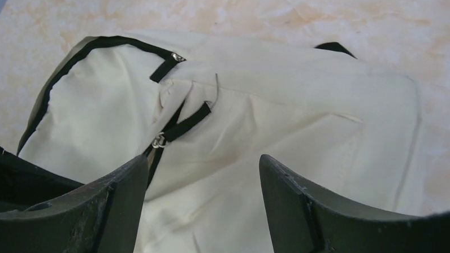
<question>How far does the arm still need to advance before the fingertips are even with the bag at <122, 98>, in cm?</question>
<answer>13.7</answer>
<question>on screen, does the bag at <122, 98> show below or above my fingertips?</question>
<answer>above</answer>
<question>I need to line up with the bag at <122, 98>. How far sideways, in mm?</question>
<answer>left 102</answer>
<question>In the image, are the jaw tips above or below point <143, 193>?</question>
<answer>above</answer>
